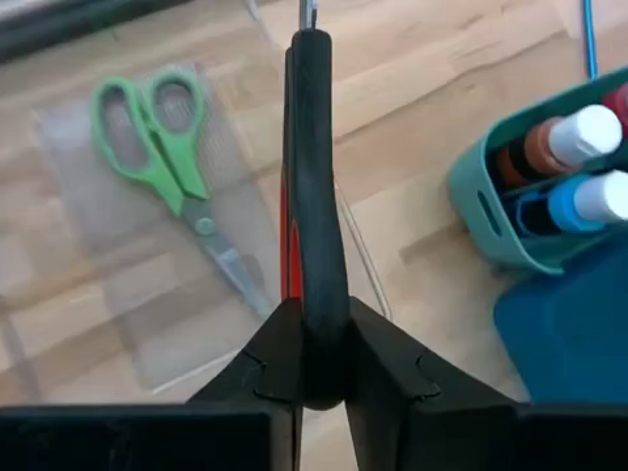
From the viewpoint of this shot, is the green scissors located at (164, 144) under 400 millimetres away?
Yes
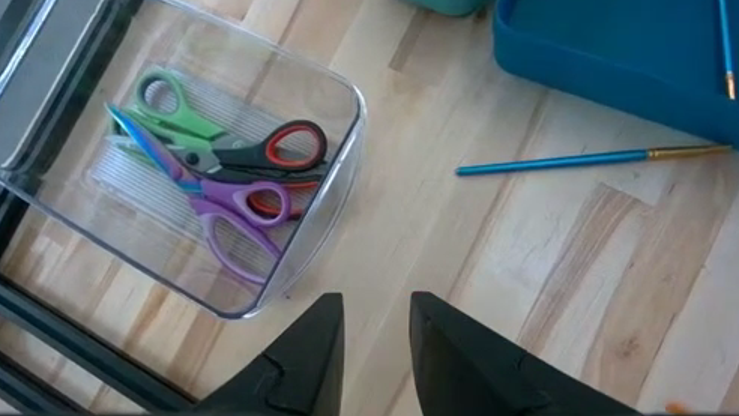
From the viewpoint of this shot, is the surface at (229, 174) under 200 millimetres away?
No
